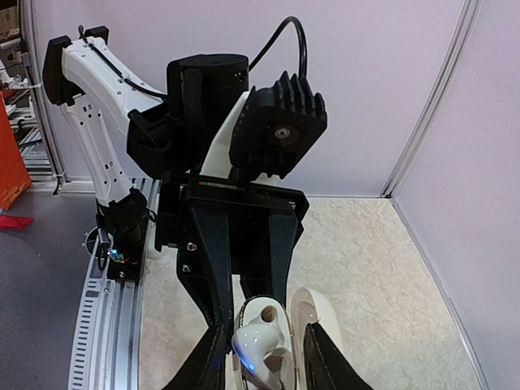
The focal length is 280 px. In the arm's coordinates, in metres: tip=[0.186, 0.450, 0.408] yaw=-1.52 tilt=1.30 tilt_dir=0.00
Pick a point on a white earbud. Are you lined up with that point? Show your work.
White earbud: pixel (255, 340)
Spot straight below the gripper: (261, 342)
Error right in the image ≈ -0.002 m
Error up in the image ≈ 0.000 m
Image right, in the arm's axes = (cos(yaw), sin(yaw)) = (cos(-1.52), sin(-1.52)) = (0.051, -0.999)
Image up, in the arm's axes = (-sin(yaw), cos(yaw)) = (0.999, 0.051)
Move = error right × image right + error up × image up = -0.002 × (0.051, -0.999) + 0.000 × (0.999, 0.051) = (0.000, 0.002) m
Target = tip + move = (0.186, 0.450) + (0.000, 0.002) = (0.186, 0.452) m
Length of the move = √(0.000² + 0.002²) = 0.002 m
Lined up (within 0.02 m)? 0.002 < 0.02, so yes
